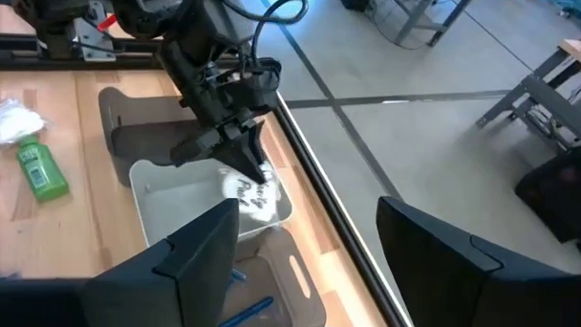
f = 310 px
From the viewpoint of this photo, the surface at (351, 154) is 200.7 centimetres away.
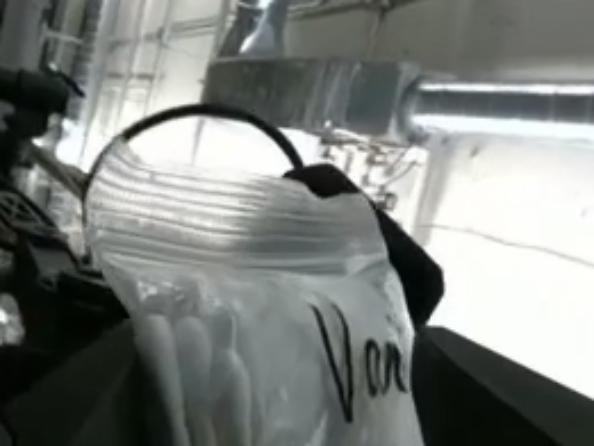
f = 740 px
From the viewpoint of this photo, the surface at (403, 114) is 257.2 centimetres away.
